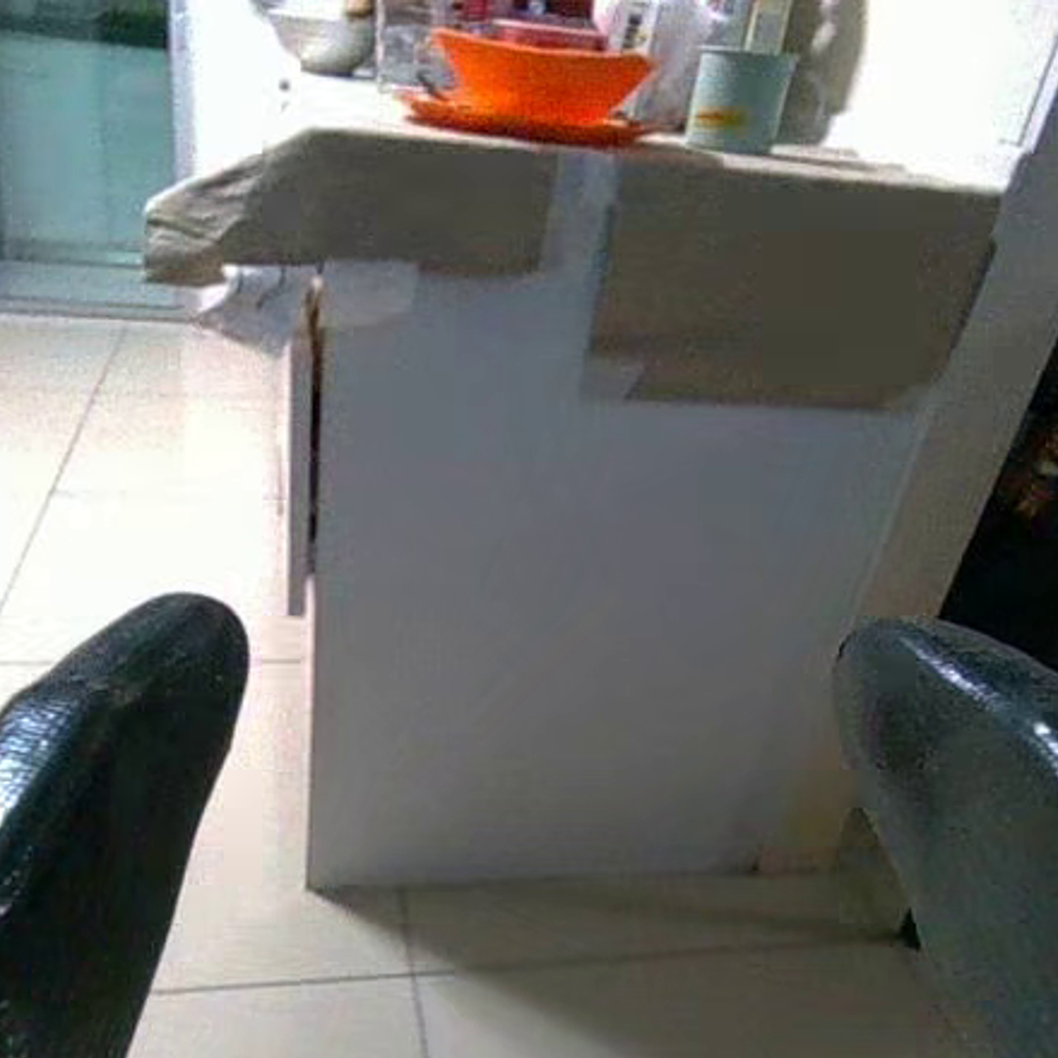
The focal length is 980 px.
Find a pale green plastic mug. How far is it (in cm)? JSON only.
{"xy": [739, 85], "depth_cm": 79.2}
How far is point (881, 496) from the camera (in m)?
0.90
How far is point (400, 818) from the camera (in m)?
1.01
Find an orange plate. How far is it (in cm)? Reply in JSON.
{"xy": [498, 78], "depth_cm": 69.1}
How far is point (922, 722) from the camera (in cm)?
8.7
